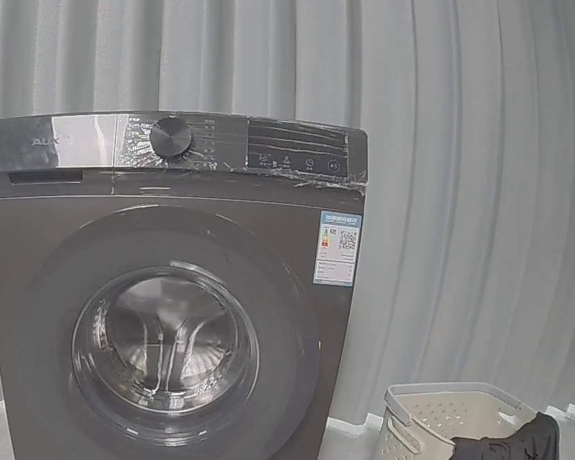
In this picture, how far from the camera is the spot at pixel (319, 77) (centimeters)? 115.9 cm
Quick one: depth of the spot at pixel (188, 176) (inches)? 20.3 in
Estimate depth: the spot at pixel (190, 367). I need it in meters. 0.584 m
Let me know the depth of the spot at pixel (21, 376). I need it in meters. 0.435 m
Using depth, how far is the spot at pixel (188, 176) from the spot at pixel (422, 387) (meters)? 0.747 m
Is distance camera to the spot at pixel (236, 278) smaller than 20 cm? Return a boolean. false
